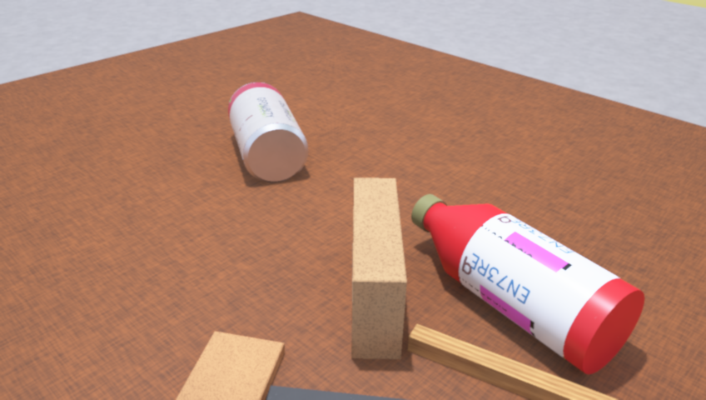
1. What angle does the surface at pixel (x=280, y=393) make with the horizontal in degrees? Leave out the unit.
0
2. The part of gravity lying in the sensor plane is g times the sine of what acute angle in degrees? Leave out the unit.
58
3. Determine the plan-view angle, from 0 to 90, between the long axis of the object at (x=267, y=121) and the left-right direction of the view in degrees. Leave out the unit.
73
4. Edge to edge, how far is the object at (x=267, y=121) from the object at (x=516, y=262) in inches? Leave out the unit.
5.9
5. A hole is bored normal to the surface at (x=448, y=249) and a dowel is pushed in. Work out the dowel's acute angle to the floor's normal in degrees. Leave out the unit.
76
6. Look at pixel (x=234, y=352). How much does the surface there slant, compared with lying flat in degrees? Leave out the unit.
0
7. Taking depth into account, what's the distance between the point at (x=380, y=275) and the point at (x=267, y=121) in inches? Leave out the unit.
10.2
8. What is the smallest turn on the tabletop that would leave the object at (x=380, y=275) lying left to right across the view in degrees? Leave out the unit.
90
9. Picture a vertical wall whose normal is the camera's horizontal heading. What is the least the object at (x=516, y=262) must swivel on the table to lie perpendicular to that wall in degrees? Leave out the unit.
38
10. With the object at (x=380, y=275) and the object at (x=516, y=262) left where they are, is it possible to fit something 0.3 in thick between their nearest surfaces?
yes
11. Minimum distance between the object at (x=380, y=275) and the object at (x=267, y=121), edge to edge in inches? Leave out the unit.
4.9
